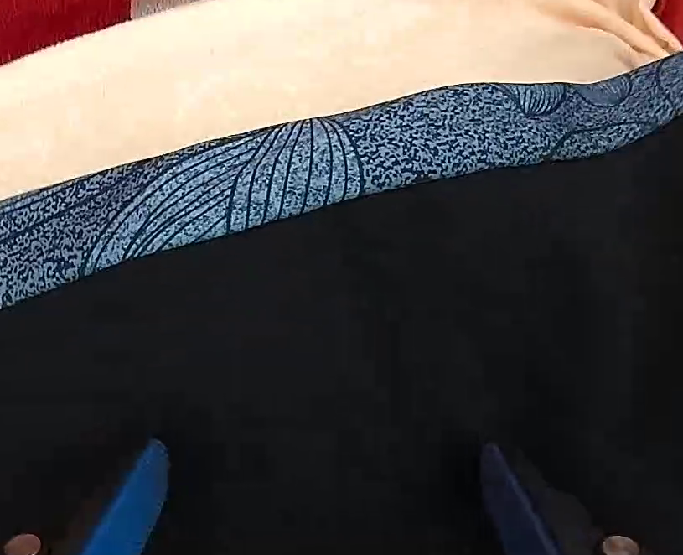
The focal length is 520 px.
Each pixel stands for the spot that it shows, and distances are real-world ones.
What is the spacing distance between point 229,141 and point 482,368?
0.339 feet

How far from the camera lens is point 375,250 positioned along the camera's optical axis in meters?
0.151

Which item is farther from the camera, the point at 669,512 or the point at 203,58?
the point at 203,58

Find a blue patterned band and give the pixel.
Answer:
(239,189)

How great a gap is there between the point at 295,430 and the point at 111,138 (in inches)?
4.47

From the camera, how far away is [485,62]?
197 mm

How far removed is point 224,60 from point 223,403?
124mm

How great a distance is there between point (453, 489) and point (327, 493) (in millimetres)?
33

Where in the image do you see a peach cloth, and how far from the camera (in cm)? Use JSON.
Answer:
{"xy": [197, 71], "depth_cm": 17.4}

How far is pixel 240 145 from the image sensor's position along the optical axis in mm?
158

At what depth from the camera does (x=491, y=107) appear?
172mm

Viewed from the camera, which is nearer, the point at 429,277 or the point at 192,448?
the point at 192,448

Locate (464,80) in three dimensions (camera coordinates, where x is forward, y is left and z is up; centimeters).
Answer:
(19.0, -4.9, 7.7)

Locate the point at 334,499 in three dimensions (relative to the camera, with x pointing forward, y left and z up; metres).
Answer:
(0.120, 0.001, -0.055)

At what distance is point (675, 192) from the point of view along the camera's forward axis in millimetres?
168

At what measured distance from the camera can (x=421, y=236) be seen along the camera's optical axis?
154 millimetres

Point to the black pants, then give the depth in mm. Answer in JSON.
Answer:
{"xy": [406, 323], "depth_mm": 144}

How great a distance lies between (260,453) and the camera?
0.124 m

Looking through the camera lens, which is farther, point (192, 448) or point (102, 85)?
point (102, 85)

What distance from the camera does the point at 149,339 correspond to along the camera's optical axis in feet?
0.438
